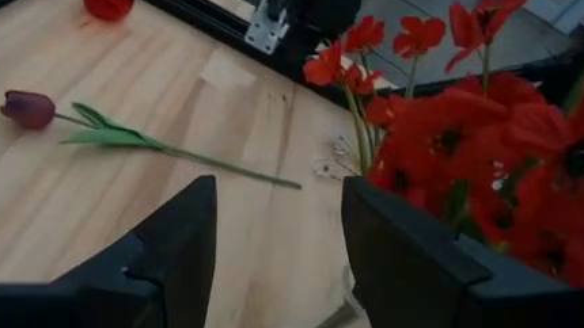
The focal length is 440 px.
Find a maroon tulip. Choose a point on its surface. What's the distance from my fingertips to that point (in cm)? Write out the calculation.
Where the fingertips would meet: pixel (286, 200), depth ≈ 11.0 cm
Maroon tulip: pixel (30, 109), depth ≈ 41.7 cm
Forward = object depth − fingertip depth = 41.7 − 11.0 = 30.7 cm
Right of the fingertips ≈ -21.5 cm
Down from the fingertips ≈ -3.3 cm
Distance = √(forward² + right² + down²) = √(30.7² + (-21.5)² + (-3.3)²) = 37.6 cm
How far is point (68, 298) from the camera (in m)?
0.04
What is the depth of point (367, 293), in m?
0.09
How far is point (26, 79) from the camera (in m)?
0.47
